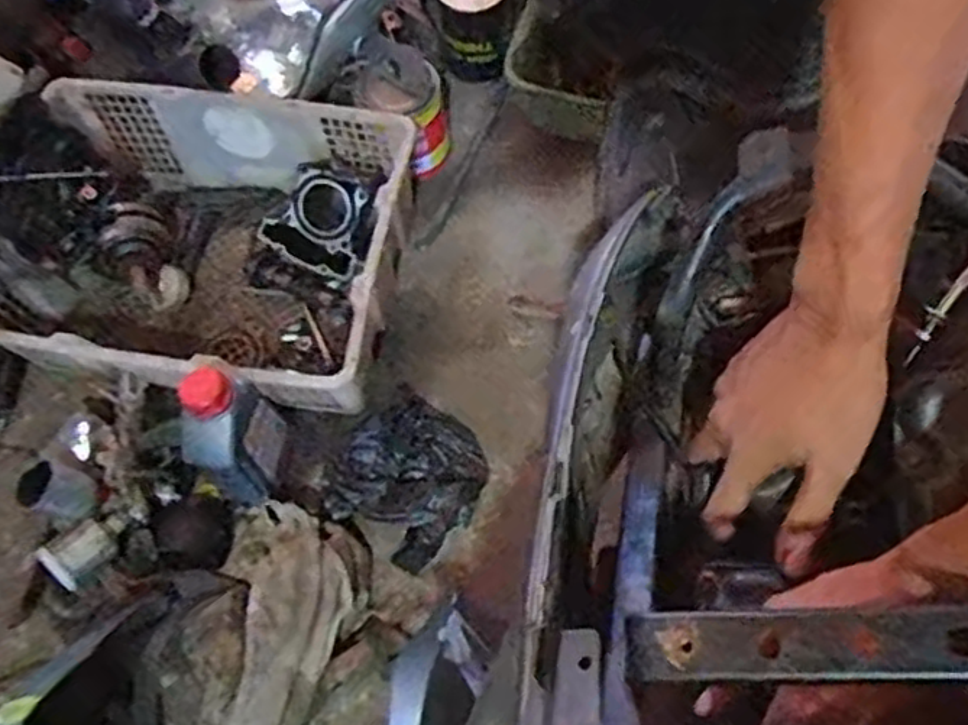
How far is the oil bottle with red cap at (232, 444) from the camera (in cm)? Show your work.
Edges: (232, 377), (232, 502)
True span ≈ 13.5 cm
Span in the image = 502 - 377 = 125 px
Focal length ≈ 860 px
Distance = focal length * true span / span in the image = 860 * 13.5 / 125 = 92.9 cm
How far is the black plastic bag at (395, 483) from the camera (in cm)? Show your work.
Edges: (425, 399), (335, 519)
True span ≈ 17.1 cm
Span in the image = sqrt((425 - 335)^2 + (519 - 399)^2) = 150 px
Distance = focal length * true span / span in the image = 860 * 17.1 / 150 = 98.0 cm
